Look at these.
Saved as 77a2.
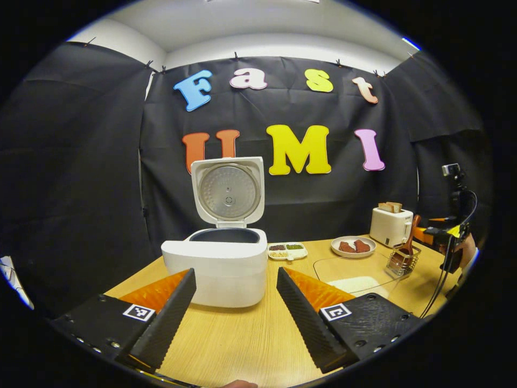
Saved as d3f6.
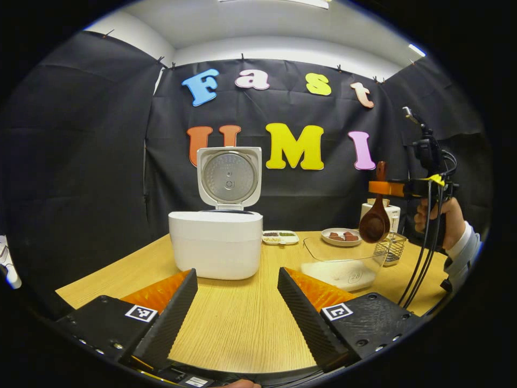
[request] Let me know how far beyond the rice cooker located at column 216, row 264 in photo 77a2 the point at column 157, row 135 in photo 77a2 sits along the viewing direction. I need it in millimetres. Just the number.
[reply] 549
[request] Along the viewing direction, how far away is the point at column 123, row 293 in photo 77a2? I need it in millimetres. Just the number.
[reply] 306
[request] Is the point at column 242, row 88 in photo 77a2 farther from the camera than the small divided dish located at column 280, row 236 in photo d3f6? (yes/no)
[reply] yes
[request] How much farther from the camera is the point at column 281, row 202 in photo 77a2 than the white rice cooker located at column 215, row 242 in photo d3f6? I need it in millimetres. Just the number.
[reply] 561
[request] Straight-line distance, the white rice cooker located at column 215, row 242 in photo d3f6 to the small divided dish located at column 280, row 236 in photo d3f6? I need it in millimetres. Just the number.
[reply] 448
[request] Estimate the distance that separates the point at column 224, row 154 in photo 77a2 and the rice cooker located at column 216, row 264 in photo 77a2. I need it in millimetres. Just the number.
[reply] 735
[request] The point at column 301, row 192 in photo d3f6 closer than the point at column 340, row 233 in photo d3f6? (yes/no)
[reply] no
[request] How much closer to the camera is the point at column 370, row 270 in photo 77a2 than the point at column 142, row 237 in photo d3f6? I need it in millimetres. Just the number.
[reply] 420
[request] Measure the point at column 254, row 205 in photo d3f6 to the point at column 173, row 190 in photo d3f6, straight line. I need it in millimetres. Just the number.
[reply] 504
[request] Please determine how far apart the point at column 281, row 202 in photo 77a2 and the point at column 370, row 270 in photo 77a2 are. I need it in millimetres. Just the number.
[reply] 599
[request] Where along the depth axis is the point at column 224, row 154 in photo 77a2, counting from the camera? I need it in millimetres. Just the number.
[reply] 906
